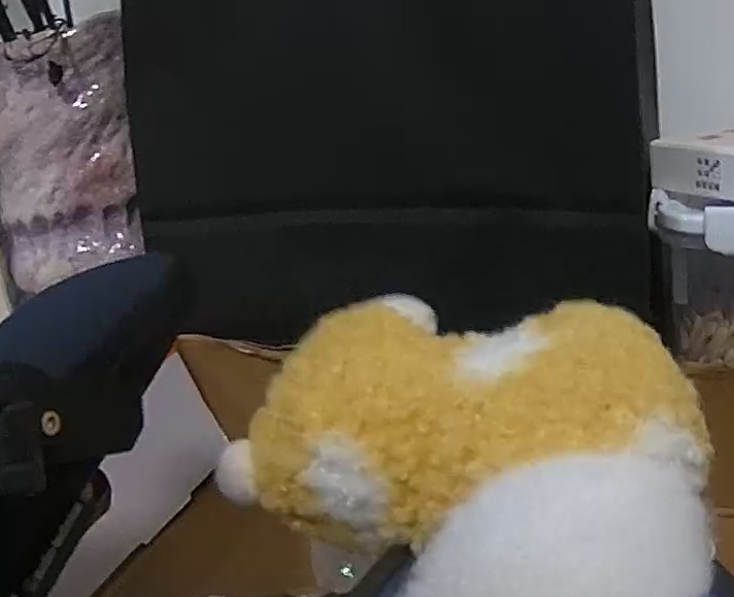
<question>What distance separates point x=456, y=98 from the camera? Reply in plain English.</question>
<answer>Seen from the camera, point x=456, y=98 lies at a depth of 302 millimetres.</answer>
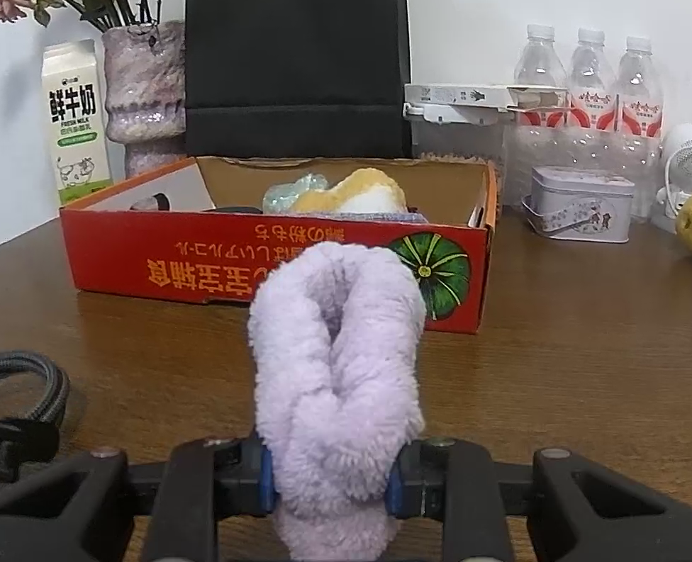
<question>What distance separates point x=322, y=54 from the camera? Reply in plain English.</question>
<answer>Seen from the camera, point x=322, y=54 lies at a depth of 525 millimetres.</answer>
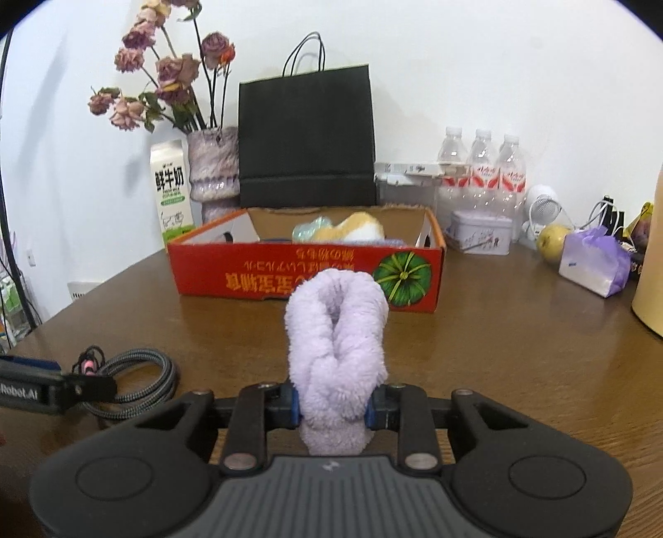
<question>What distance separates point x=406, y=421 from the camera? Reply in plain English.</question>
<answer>Seen from the camera, point x=406, y=421 lies at a depth of 74 millimetres.</answer>
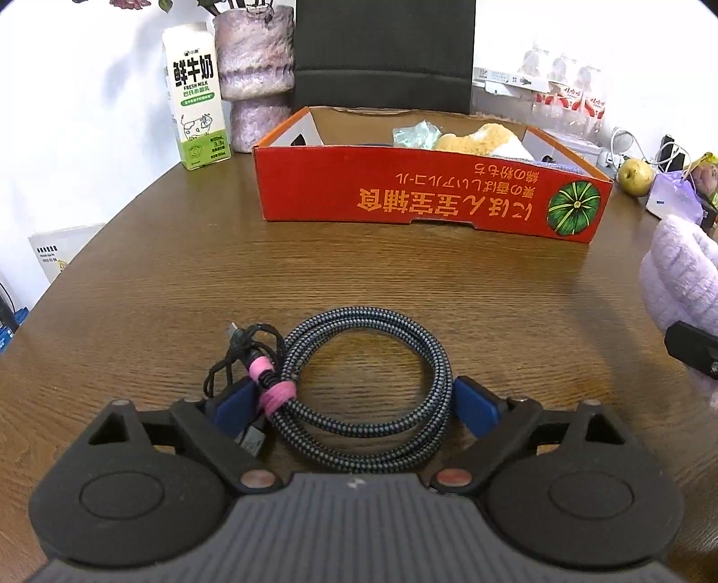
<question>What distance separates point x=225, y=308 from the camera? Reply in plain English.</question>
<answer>Seen from the camera, point x=225, y=308 lies at a depth of 210 millimetres.</answer>
